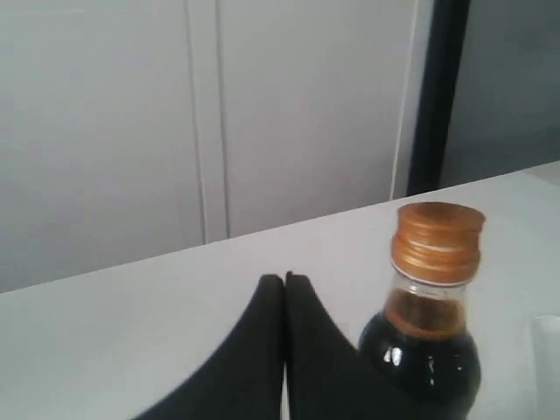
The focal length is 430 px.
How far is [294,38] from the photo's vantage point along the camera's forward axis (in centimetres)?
97.6

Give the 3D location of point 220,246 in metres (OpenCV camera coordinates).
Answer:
(-0.090, 0.086, 0.662)

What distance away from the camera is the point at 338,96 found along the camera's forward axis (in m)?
1.078

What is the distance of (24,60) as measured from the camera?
0.778m

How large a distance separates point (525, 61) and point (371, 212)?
2.504 feet

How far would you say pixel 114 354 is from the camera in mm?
462

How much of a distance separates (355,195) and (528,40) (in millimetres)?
611

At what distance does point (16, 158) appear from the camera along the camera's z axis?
82.7cm

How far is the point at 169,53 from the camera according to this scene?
34.04 inches

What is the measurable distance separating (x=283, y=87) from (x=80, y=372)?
0.739 meters

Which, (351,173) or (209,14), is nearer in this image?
(209,14)

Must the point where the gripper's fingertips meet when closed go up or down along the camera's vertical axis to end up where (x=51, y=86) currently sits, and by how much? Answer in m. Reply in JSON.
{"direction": "up", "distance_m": 0.226}

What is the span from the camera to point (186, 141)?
94.2 cm

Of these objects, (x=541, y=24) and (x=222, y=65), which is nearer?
(x=222, y=65)

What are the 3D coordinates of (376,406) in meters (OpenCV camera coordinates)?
(0.014, 0.030, 0.061)

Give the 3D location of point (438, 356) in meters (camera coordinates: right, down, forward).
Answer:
(0.078, 0.081, 0.211)

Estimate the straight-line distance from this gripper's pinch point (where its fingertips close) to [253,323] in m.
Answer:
0.032

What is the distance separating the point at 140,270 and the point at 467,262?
1.635ft

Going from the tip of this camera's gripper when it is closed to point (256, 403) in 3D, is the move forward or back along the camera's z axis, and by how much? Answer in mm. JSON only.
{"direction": "back", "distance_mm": 57}

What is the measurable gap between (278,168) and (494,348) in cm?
70.3

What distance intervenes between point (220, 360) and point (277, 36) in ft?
3.143

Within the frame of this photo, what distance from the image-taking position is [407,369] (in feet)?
0.709

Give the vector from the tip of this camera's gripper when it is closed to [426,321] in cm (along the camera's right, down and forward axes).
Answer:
(7.1, 3.2, 9.2)

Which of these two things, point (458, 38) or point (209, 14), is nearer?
point (209, 14)

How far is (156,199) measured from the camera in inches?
37.83
